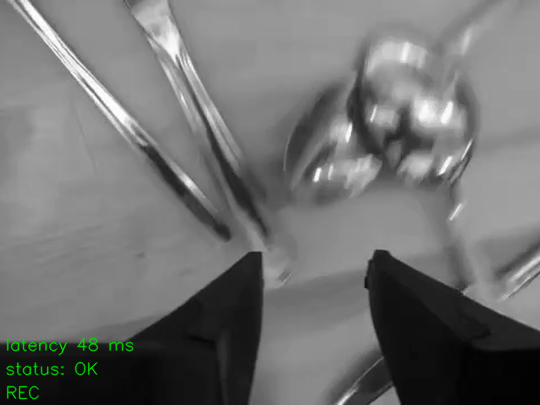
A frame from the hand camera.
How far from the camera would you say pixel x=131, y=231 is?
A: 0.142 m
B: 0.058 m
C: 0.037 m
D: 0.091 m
A
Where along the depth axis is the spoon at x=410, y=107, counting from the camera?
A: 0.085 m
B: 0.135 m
B
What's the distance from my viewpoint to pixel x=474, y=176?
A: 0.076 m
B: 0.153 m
B
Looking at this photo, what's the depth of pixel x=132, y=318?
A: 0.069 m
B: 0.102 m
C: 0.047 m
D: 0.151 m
D
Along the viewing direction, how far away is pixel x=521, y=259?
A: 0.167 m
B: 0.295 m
A
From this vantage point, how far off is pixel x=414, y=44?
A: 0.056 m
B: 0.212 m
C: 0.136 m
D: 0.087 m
C
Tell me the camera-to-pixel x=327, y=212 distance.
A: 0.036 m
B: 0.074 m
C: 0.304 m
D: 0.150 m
D
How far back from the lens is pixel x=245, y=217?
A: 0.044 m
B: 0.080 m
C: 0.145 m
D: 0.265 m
C
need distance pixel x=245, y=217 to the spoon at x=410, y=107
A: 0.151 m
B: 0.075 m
B
